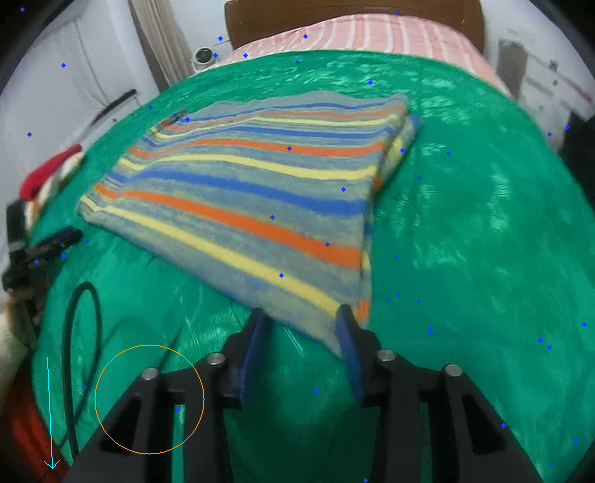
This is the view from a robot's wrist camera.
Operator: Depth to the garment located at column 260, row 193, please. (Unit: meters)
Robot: 0.156 meters
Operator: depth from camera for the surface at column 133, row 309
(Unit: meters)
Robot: 0.126 meters
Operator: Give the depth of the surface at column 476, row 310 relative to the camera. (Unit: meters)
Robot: 0.098 meters
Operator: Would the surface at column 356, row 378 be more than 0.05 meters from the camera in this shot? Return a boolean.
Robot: true
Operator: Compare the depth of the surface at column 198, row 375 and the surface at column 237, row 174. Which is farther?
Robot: the surface at column 237, row 174
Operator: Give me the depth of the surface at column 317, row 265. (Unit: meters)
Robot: 0.122 meters
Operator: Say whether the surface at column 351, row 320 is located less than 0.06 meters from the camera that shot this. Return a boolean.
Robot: false
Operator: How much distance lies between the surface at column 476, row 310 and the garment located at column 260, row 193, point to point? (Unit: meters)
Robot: 0.158 meters
